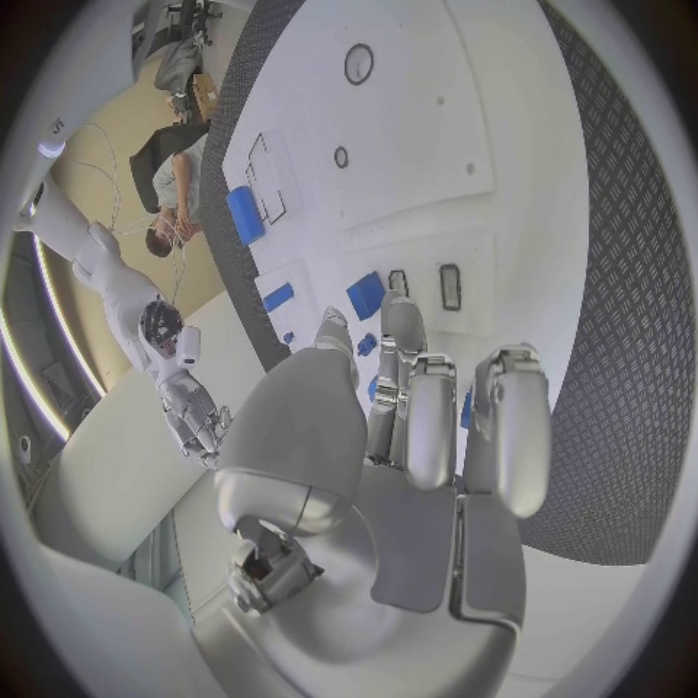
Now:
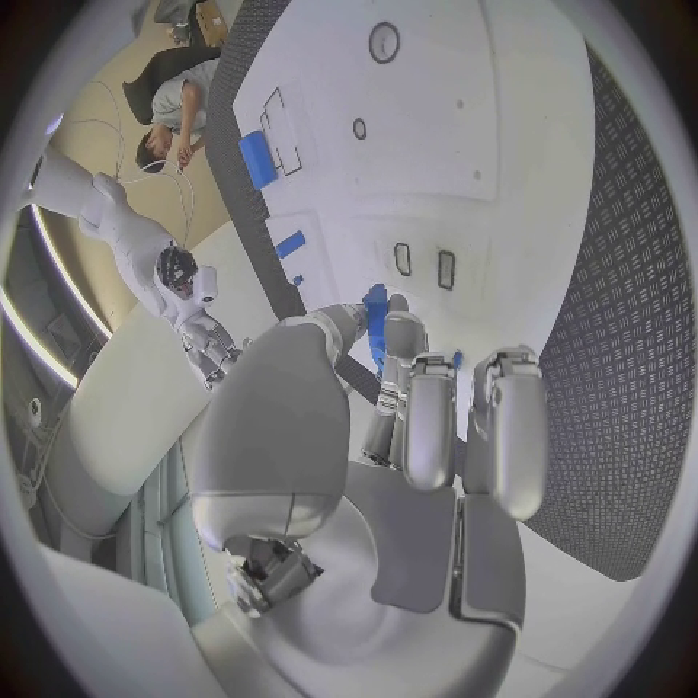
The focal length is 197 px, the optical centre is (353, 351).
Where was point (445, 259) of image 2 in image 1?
[448, 275]
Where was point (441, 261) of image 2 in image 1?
[443, 278]
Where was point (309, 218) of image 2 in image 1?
[296, 268]
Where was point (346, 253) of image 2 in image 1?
[337, 298]
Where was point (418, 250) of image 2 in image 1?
[415, 274]
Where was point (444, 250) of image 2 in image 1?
[445, 265]
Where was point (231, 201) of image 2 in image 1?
[223, 264]
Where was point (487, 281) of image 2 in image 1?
[498, 288]
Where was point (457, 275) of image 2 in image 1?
[464, 290]
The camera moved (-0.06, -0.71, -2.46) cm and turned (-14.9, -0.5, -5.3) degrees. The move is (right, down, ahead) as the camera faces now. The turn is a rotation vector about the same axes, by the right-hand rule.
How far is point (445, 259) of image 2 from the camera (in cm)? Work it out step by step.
Match in image 1: (448, 275)
Lens distortion: too large to triangulate
Depth ≈ 11.4 cm
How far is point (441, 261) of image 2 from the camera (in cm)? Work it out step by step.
Match in image 1: (443, 278)
Lens distortion: too large to triangulate
Depth ≈ 11.7 cm
